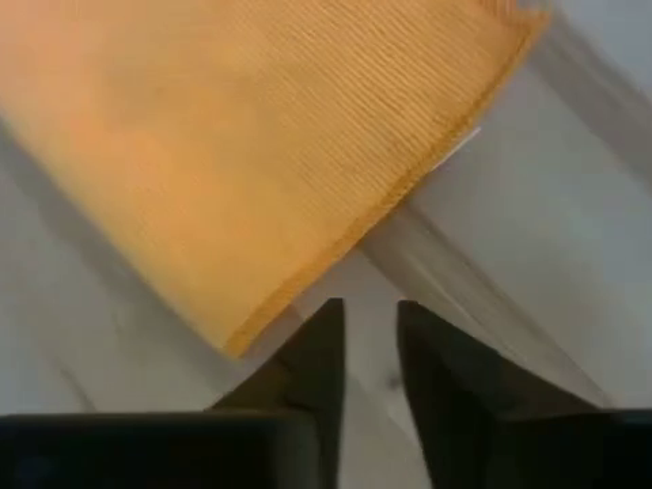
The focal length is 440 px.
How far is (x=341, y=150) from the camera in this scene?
0.148 m

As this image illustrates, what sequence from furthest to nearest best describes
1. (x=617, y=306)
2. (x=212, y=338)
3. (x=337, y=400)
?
(x=212, y=338) > (x=617, y=306) > (x=337, y=400)

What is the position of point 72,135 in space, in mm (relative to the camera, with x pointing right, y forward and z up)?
(-95, 168, 41)

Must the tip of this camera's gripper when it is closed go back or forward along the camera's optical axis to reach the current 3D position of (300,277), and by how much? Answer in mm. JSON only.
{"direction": "forward", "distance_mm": 43}

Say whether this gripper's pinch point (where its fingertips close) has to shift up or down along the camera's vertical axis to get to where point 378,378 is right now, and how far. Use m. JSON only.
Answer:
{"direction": "down", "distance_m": 0.028}

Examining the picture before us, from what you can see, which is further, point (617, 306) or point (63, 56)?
point (63, 56)

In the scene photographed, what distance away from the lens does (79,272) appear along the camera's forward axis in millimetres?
174

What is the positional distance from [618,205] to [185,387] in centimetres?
16.3

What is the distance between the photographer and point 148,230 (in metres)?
0.163

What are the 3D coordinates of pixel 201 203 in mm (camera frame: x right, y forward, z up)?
(-44, 158, 15)

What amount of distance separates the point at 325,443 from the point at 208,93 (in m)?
0.129

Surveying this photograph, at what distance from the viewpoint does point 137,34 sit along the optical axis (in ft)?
0.534

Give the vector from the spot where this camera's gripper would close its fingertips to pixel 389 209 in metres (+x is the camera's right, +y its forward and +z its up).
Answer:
(0.007, 0.037, 0.030)

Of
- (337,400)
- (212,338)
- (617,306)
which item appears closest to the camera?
(337,400)

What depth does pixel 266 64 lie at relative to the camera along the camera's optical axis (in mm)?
153

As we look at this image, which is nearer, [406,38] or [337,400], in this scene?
[337,400]

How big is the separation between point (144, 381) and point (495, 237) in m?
0.139

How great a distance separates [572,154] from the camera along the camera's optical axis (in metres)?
0.139

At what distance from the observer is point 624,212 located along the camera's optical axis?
0.447 ft

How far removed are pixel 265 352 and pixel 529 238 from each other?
99mm

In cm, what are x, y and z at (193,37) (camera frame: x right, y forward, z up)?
(-4.7, 15.8, 7.4)

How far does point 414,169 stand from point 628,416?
11.6 cm

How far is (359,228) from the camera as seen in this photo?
0.147m

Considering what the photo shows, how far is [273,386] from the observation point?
65 mm

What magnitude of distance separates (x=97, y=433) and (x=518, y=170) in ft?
0.458

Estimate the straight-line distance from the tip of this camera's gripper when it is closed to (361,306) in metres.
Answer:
0.045

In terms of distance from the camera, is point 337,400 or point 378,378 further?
point 378,378
